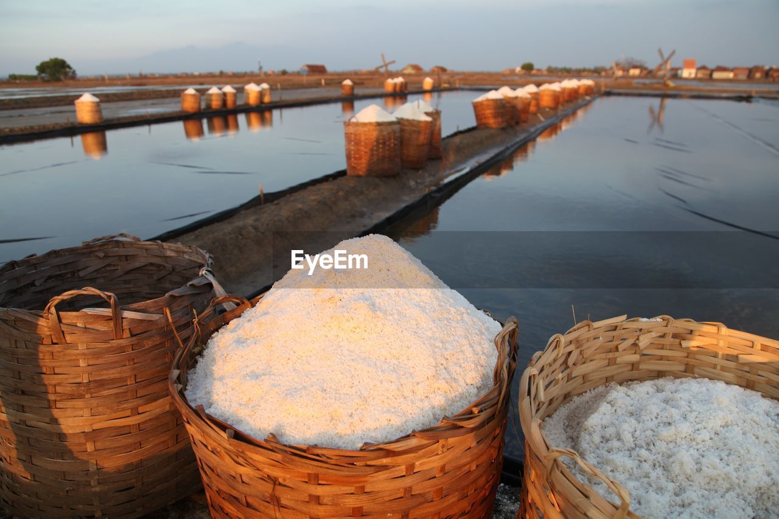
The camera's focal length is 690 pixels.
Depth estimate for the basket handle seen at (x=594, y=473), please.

around 820 millimetres

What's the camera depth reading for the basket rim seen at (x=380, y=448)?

around 935 millimetres

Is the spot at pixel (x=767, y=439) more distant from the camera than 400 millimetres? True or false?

true

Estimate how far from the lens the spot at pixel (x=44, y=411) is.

around 1229 millimetres

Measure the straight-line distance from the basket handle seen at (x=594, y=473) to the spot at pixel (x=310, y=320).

around 568 millimetres

